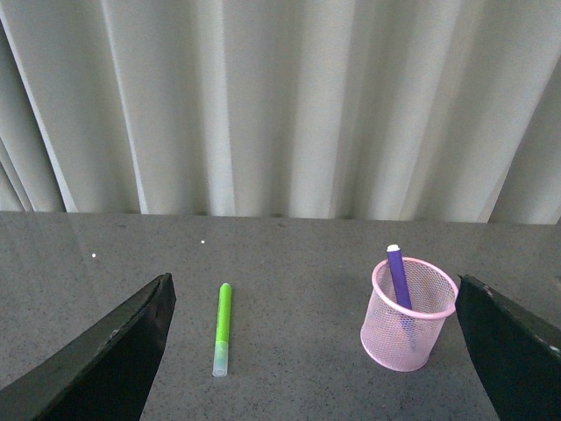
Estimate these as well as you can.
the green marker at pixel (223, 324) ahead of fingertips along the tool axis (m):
0.22
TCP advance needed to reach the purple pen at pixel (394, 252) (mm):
238
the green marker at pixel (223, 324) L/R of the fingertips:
left
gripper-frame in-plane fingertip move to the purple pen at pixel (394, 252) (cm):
12 right, then 16 down
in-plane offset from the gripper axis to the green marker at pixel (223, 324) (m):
0.08 left, then 0.26 down
